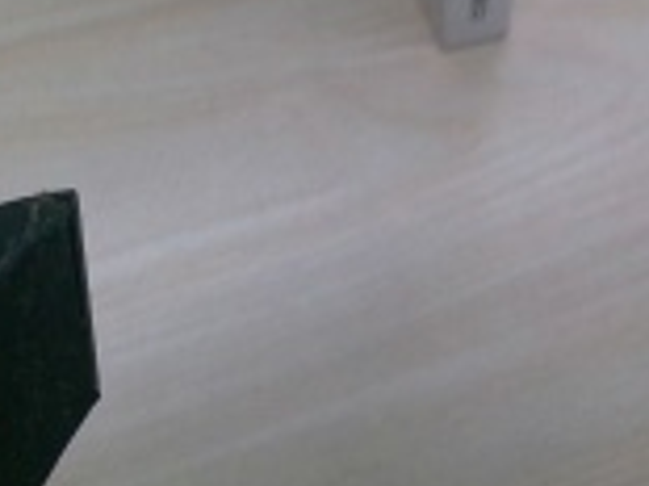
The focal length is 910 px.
**Question:** Which one is closer up, the point at (177, 408) or the point at (161, 48)?
**Answer:** Closer: the point at (177, 408)

**Question:** Which one is closer up, the point at (52, 6) or the point at (152, 291)?
**Answer:** Closer: the point at (152, 291)

**Question:** Give the depth of the point at (148, 324) relative to the camera. Use centimeters.
**Answer:** Its depth is about 17.9 centimeters.

